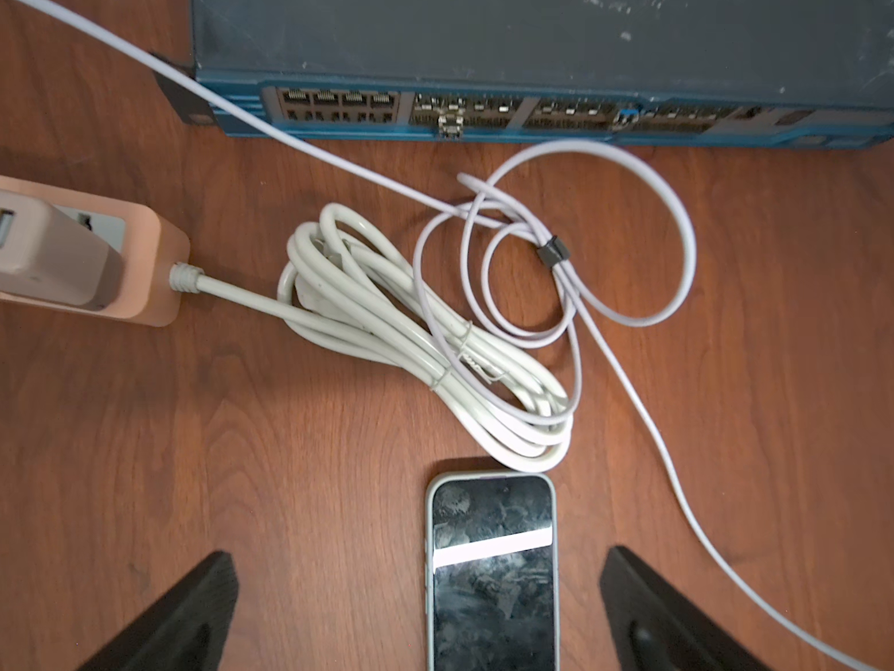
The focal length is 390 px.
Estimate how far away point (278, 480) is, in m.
0.207
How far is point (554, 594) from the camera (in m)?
0.222
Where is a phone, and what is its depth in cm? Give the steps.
Location: (494, 629)
Endpoints: (425, 575), (557, 573)
Size in pixels = sqrt((557 - 425)^2 + (575 - 573)^2) = 132 px
Actual size ≈ 7.8 cm
Distance = focal length * actual size / size in pixels = 390 * 7.8 / 132 = 23.0 cm
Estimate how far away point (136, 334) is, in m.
0.199
